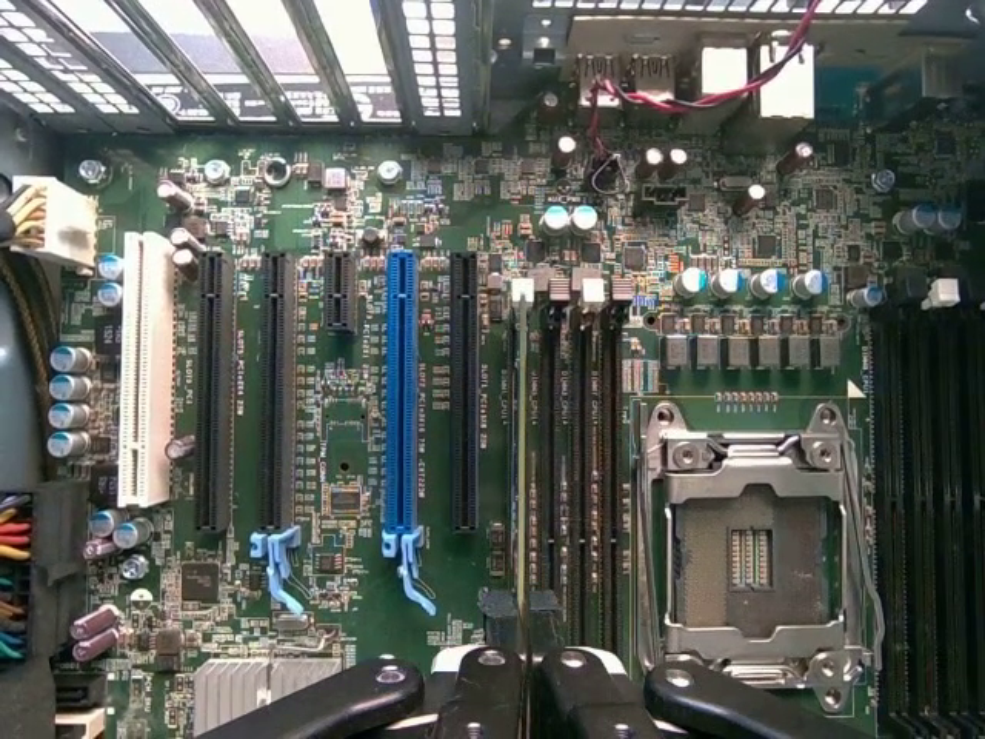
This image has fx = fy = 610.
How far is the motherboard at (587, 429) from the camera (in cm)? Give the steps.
Actual span ≈ 27.2 cm
Edge pixels: (56, 432), (877, 428)
Span in pixels = sqrt((877 - 56)^2 + (432 - 428)^2) = 821 px
Depth = focal length * actual span / span in pixels = 610 * 27.2 / 821 = 20.2 cm
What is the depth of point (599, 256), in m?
0.206
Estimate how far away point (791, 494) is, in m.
0.197
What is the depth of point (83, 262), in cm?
19.6
